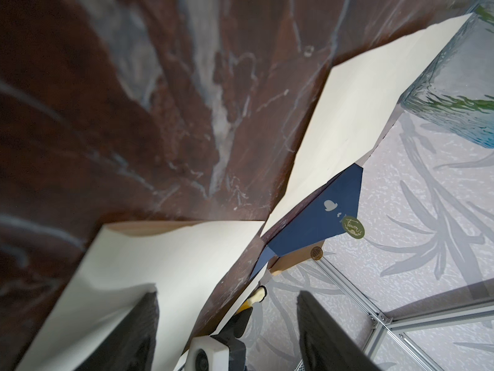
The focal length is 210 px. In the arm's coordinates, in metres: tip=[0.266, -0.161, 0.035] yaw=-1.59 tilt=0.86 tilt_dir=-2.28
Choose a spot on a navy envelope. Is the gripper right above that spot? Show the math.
Navy envelope: at (316, 218)
Where the gripper would land: (193, 257)
Error right in the image ~ 0.156 m
Error up in the image ~ -0.135 m, ignoring height (the point only appears above the landing spot because of the viewpoint)
Image right, in the arm's axes = (cos(yaw), sin(yaw)) = (cos(-1.59), sin(-1.59)) = (-0.019, -1.000)
Image up, in the arm's axes = (-sin(yaw), cos(yaw)) = (1.000, -0.019)
Move = error right * image right + error up * image up = 0.156 * (-0.019, -1.000) + (-0.135) * (1.000, -0.019) = (-0.138, -0.153) m
Target = tip + move = (0.266, -0.161) + (-0.138, -0.153) = (0.128, -0.314) m
Distance to move = sqrt((-0.138)**2 + (-0.153)**2) = 0.206 m
Lined up (within 0.02 m)? 0.206 >= 0.02, so no
